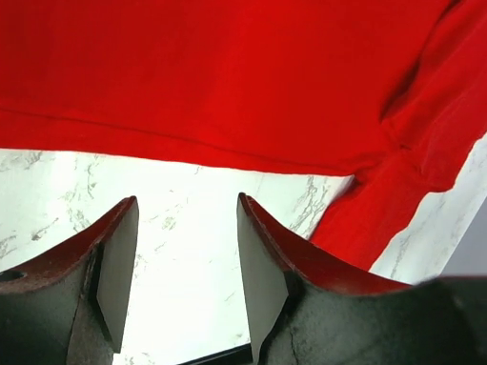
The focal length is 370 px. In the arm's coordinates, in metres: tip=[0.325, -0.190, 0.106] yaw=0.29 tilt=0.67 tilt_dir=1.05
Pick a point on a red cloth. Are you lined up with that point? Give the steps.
Red cloth: pixel (275, 50)
Going straight down, the gripper lands at: (107, 133)
Gap right in the image ≈ 0.124 m
Gap up in the image ≈ 0.038 m
Image right, in the arm's axes = (cos(yaw), sin(yaw)) = (cos(0.29), sin(0.29)) = (0.958, 0.286)
Image up, in the arm's axes = (-sin(yaw), cos(yaw)) = (-0.286, 0.958)
Move = gap right * image right + gap up * image up = 0.124 * (0.958, 0.286) + 0.038 * (-0.286, 0.958) = (0.108, 0.072) m
Goal = tip + move = (0.325, -0.190) + (0.108, 0.072) = (0.433, -0.118) m
Length of the move = sqrt(0.108^2 + 0.072^2) = 0.130 m
Lined up (within 0.02 m)? 0.130 >= 0.02, so no
